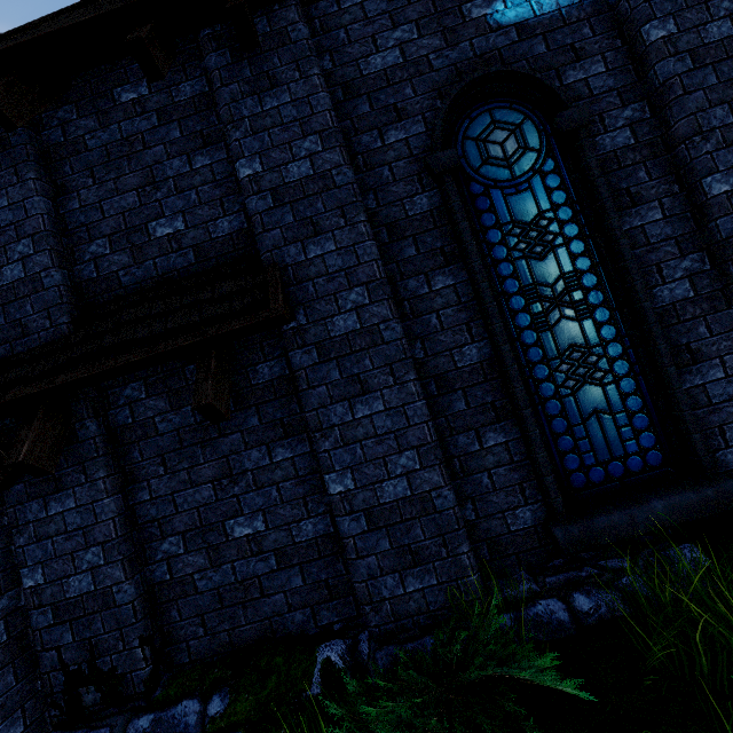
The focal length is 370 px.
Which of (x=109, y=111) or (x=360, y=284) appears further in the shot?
(x=109, y=111)

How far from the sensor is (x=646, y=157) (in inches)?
133

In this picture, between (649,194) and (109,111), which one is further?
(109,111)

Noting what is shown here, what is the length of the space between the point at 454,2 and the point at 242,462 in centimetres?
490

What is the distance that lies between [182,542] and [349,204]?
3464 millimetres

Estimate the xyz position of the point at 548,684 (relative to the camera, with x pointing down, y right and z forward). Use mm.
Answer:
(1557, 890, 1796)

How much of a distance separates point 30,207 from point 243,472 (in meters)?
3.25

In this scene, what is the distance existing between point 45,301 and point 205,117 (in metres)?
2.37

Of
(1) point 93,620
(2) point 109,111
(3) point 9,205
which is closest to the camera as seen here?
(1) point 93,620

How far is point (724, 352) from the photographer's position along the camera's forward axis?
3.21 meters

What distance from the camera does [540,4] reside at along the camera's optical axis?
354 centimetres

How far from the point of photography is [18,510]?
331 cm

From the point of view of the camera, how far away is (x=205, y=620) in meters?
3.34

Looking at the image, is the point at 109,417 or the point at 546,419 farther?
the point at 109,417

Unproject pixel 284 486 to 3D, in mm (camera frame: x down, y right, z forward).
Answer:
(1103, -755, 3377)

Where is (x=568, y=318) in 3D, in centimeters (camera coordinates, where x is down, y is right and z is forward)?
(-43, 184, 334)

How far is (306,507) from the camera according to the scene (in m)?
3.35

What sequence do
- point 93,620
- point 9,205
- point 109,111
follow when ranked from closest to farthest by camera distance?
1. point 93,620
2. point 9,205
3. point 109,111

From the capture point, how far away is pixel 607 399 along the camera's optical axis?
10.7ft

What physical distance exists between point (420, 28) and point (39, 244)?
424cm

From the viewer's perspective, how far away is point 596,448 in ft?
10.7

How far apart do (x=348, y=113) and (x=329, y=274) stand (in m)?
1.69

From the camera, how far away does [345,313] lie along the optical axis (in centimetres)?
324
